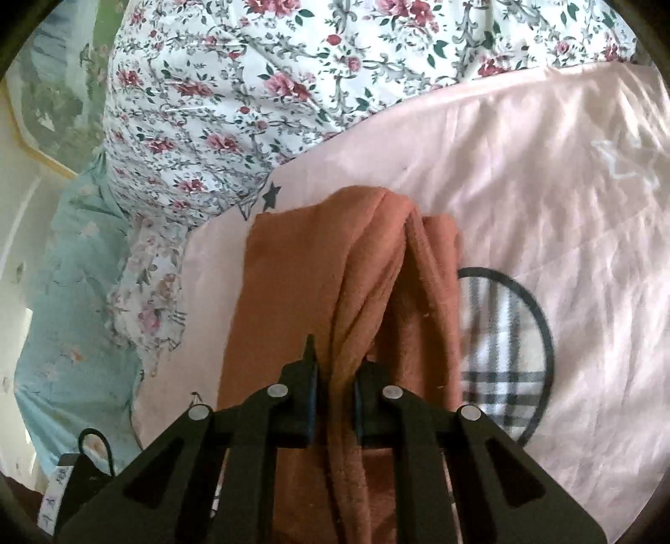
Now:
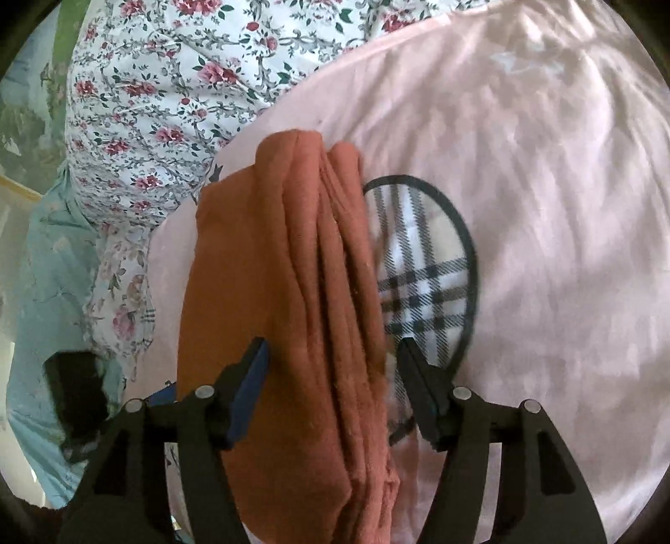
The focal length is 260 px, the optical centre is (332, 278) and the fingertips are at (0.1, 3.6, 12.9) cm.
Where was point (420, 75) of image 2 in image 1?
[522, 144]
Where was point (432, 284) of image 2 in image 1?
[510, 388]
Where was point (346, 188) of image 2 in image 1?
[441, 267]
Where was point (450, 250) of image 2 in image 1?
[534, 363]
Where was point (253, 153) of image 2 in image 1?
[321, 190]
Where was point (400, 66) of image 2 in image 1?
[499, 123]
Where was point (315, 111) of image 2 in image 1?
[398, 153]
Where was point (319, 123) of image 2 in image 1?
[403, 170]
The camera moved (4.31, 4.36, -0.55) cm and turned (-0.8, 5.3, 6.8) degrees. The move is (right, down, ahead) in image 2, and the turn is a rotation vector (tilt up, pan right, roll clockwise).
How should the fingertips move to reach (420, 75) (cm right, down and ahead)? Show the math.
In image 1: (522, 144)
Lens distortion: too large to triangulate
Estimated depth ≈ 14.2 cm
Right of the camera ≈ 6.6 cm
Down from the camera ≈ -15.2 cm
From the fingertips = (right, down, depth) - fingertips = (6.6, -15.2, 14.2) - (0.1, 3.6, 12.9) = (6.5, -18.8, 1.3) cm
Would closing now pinch that exact spot? no
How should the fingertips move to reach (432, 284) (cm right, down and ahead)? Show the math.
In image 1: (510, 388)
Lens distortion: too large to triangulate
Estimated depth ≈ 12.1 cm
Right of the camera ≈ 4.9 cm
Down from the camera ≈ 0.3 cm
From the fingertips = (right, down, depth) - fingertips = (4.9, 0.3, 12.1) - (0.1, 3.6, 12.9) = (4.8, -3.3, -0.8) cm
Would closing now pinch that exact spot? no
